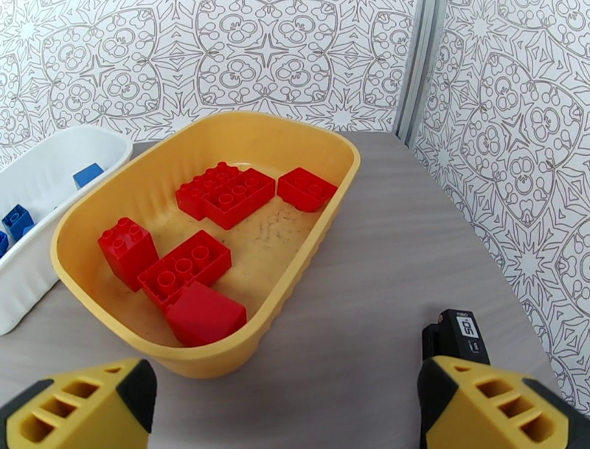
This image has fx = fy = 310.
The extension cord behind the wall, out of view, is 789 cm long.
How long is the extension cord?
The extension cord is 789 cm long.
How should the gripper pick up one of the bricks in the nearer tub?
Close the fingers on two opposite flat sides of the brick and lift it straight up.
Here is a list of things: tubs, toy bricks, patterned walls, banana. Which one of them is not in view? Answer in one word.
Banana
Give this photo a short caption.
Sorting toy bricks by colour
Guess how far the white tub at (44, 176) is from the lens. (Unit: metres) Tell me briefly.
The white tub at (44, 176) appears at a camera distance of 0.270 m.
